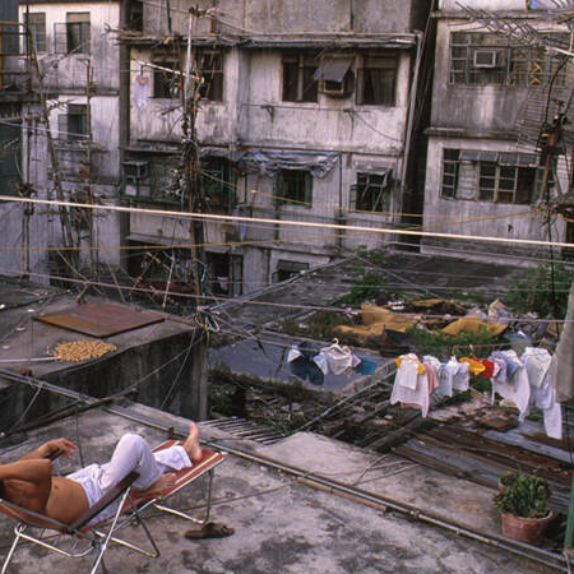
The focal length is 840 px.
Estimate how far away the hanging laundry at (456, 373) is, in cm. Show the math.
Edges: (454, 356), (459, 392)
True span: about 42.6 cm
Apparent span = sqrt((459 - 454)^2 + (392 - 356)^2) = 36 px
Distance = focal length * true span / apparent span = 840 * 42.6 / 36 = 994.0 cm
